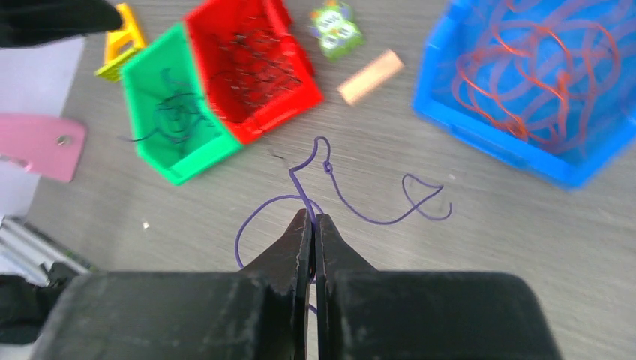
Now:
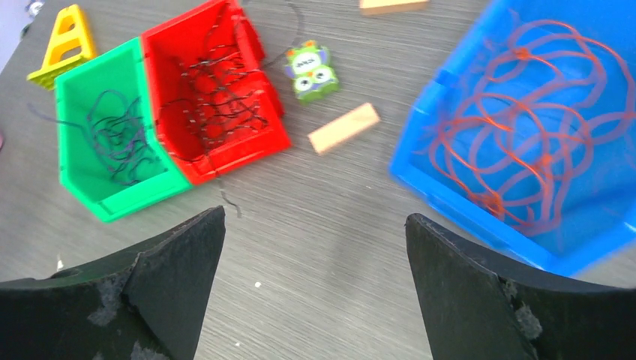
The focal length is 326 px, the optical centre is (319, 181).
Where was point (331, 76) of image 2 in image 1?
[354, 31]
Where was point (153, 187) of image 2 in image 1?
[211, 151]
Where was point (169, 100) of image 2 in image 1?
[214, 74]
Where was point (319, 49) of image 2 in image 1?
[340, 6]
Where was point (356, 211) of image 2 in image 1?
[388, 152]
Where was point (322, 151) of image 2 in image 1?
[353, 101]
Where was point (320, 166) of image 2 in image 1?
[352, 116]
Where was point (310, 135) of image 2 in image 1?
[340, 88]
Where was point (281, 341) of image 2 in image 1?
hidden
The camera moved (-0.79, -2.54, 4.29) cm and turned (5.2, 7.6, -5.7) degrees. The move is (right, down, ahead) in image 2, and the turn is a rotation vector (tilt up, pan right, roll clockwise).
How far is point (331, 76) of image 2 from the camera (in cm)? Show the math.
Match in image 1: (354, 31)
Lens distortion: small
With the camera's turn undone = (354, 31) rotated by (-5.2, -7.6, 5.7) degrees = (323, 68)
Parallax in x = 323 − 331 = -8 px, too small to triangulate
Depth by eye ≈ 36.3 cm
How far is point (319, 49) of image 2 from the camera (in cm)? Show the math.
Match in image 1: (340, 6)
Lens distortion: small
With the camera's turn undone = (340, 6) rotated by (-5.2, -7.6, 5.7) degrees = (312, 44)
Parallax in x = 312 − 319 = -7 px, too small to triangulate
Depth by eye ≈ 37.7 cm
